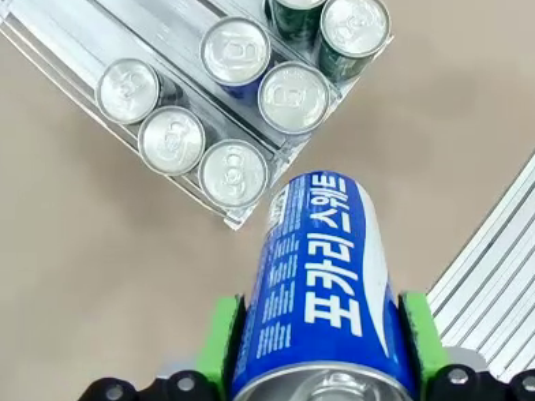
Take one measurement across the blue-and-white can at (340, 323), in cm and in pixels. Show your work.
True size: about 4.2 cm
Opposite edges: (246, 323), (400, 323)
Size in the image = 400 - 246 = 154 px
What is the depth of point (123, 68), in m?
0.351
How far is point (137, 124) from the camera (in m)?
0.384
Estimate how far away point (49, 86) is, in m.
0.463
